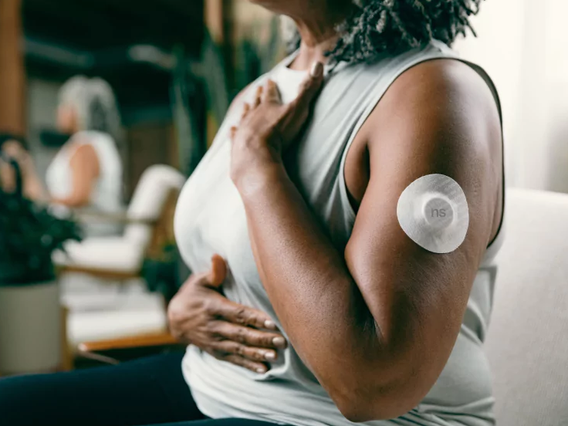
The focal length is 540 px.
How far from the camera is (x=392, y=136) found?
1.89 feet

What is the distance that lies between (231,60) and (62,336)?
2.58 metres

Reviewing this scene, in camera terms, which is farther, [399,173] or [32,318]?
[32,318]

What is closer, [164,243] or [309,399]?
[309,399]

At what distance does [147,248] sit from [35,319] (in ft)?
6.32

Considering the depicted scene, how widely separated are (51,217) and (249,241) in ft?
4.08

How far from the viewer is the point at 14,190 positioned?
172 cm

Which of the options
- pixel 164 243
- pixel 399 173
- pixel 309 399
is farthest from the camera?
pixel 164 243

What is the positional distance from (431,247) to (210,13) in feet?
12.0

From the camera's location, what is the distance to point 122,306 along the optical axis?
14.3 feet

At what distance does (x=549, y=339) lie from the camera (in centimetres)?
79

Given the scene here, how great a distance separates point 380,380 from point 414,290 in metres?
0.09

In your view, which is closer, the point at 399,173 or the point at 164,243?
the point at 399,173

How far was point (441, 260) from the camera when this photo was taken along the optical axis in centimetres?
52

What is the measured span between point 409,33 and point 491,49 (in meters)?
1.25

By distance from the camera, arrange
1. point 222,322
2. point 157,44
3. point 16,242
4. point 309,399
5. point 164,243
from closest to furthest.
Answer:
point 309,399 < point 222,322 < point 16,242 < point 164,243 < point 157,44

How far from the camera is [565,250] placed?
31.7 inches

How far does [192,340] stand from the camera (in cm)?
86

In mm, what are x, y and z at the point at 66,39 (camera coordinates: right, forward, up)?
(-3365, 8461, 2685)

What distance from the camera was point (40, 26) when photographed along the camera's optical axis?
7.78 m

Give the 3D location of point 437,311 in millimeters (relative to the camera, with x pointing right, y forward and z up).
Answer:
(146, 517, -94)

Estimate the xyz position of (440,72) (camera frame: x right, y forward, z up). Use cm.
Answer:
(17, 60, 16)

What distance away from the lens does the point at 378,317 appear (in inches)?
20.5
